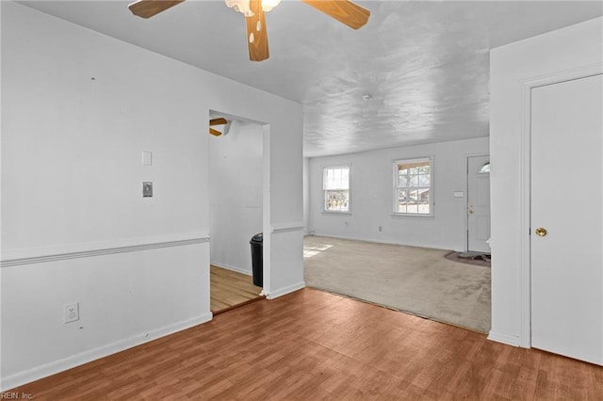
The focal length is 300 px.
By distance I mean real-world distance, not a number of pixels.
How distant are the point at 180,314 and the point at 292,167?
2145 millimetres

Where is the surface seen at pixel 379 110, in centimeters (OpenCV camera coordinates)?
(111, -129, 433)

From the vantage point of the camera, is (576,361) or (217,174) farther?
(217,174)

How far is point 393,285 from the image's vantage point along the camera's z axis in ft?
13.5

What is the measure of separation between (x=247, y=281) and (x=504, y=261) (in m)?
3.11

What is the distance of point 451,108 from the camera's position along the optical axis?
13.9ft

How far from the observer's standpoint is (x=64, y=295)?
219 centimetres

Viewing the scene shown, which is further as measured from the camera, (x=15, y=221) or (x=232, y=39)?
(x=232, y=39)

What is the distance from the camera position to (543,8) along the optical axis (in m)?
2.04

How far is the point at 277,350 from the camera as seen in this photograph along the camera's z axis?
246 centimetres

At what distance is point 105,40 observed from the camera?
2.38 metres

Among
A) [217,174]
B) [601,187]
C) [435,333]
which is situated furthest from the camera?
[217,174]

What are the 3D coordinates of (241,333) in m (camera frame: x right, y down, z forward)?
(-0.54, 1.21, 2.76)

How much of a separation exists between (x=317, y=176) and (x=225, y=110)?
6153 mm

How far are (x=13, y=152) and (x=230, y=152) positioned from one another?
3.09 metres

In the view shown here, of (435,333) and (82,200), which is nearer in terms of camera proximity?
(82,200)

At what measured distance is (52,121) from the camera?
213cm

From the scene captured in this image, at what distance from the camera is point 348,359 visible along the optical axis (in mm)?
2322

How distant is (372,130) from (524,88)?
3154 mm

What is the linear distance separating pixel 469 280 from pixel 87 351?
4504mm

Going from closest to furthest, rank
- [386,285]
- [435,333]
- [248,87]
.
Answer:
[435,333] < [248,87] < [386,285]

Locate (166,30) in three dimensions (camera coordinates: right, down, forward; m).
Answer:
(-1.02, -1.29, 2.29)

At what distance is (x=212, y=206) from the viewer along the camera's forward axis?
17.4 feet
